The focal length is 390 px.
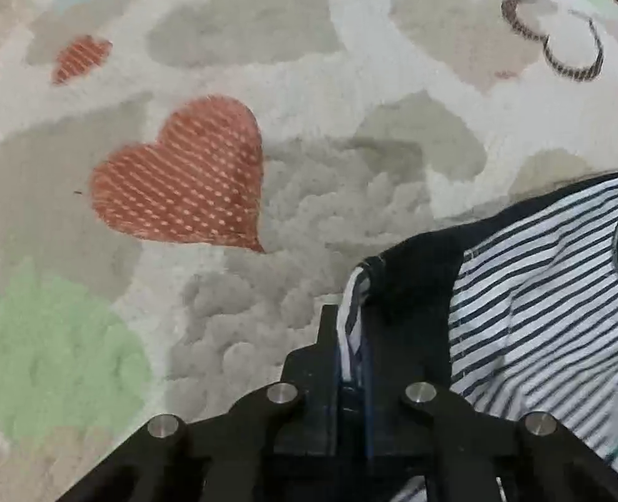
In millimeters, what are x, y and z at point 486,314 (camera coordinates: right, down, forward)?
(73, 28, 147)

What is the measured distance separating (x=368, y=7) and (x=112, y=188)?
0.670 ft

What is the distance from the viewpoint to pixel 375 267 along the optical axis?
0.452 ft

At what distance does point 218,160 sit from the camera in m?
0.175

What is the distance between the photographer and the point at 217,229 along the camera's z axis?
0.534 ft

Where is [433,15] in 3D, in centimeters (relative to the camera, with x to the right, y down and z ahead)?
(8.7, -17.0, 22.9)

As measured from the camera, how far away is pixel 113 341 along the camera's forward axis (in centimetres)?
14.2

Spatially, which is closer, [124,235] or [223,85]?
[124,235]

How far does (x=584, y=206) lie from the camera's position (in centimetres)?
16.5

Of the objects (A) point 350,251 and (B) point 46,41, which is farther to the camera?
(B) point 46,41

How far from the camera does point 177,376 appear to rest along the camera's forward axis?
0.139 m

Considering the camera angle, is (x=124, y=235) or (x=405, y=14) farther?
(x=405, y=14)

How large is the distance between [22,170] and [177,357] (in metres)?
0.141

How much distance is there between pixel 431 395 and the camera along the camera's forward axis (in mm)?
81

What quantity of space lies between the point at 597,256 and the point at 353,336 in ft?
0.473

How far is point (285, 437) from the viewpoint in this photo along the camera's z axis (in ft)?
0.248

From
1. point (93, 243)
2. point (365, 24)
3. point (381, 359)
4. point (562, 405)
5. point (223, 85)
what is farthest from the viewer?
point (365, 24)

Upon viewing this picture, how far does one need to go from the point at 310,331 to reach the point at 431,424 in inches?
3.09

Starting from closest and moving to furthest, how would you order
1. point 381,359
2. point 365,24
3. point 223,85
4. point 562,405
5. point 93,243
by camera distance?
point 381,359, point 562,405, point 93,243, point 223,85, point 365,24

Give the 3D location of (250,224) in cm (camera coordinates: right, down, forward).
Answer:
(-2.5, -1.1, 16.4)

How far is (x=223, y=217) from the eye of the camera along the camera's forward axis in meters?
0.165

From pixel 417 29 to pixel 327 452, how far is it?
0.827ft

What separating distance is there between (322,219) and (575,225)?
0.132m
